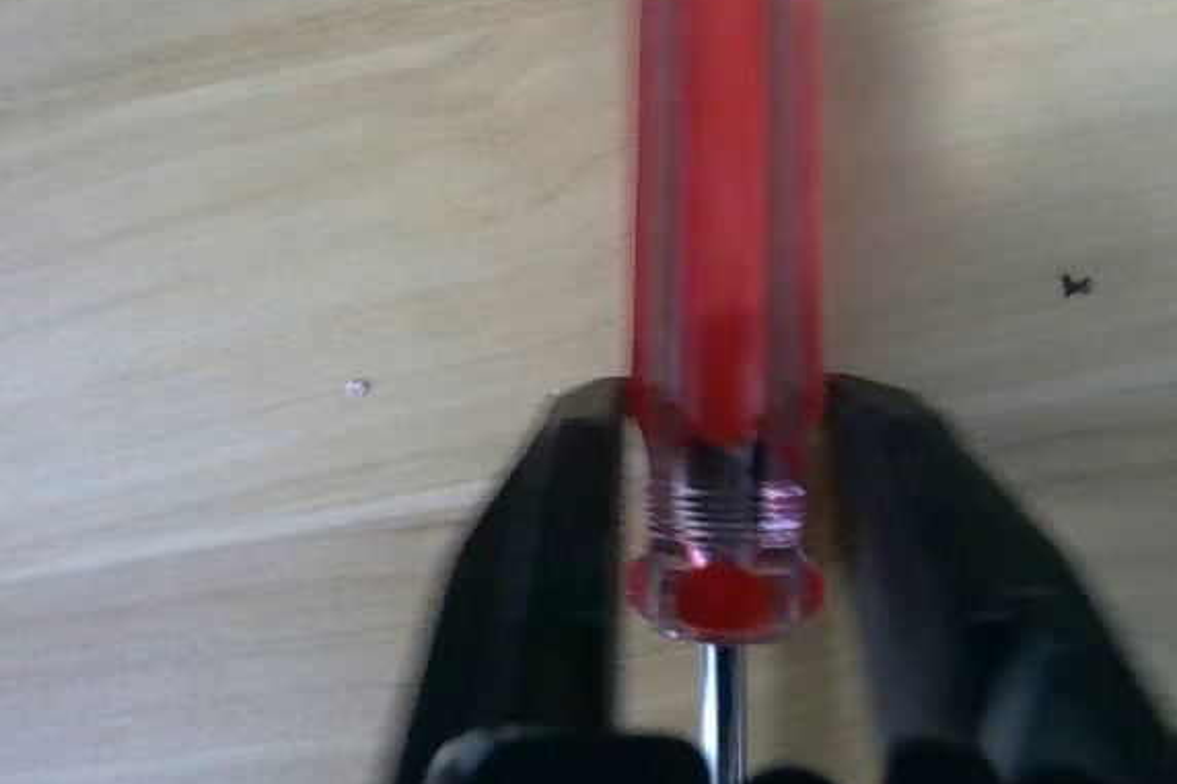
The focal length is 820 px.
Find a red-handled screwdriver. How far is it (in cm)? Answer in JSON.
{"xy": [721, 208], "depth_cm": 10.3}
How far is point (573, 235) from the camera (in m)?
0.122
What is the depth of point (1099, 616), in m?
0.073
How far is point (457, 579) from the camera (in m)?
0.073
